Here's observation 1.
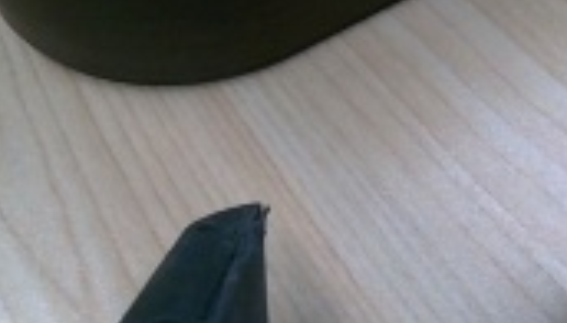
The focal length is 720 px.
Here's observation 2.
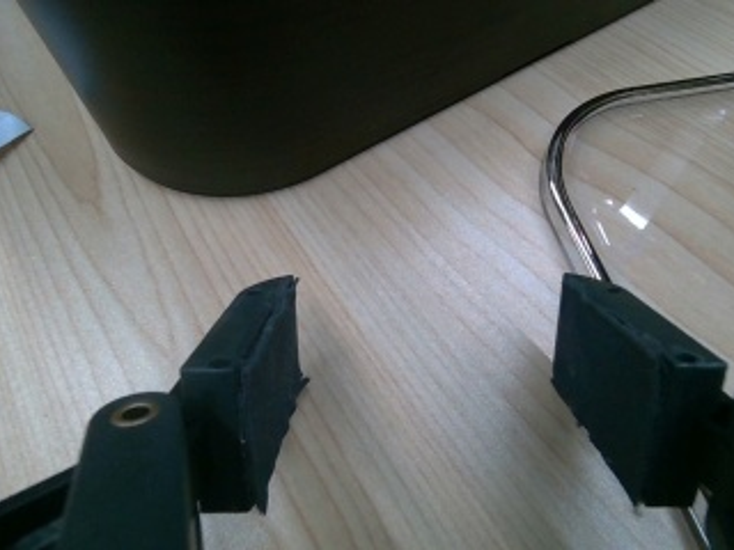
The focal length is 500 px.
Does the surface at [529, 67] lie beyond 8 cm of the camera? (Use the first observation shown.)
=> yes
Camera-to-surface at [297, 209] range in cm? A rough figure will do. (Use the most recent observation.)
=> about 13 cm
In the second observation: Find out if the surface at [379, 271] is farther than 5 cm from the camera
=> yes
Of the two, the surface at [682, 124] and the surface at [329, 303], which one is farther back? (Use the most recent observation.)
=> the surface at [682, 124]
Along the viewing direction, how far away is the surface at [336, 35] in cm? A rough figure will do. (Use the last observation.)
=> about 10 cm
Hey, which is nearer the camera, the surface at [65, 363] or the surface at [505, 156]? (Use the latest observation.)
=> the surface at [65, 363]
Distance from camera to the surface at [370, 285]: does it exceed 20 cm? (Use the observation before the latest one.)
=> no
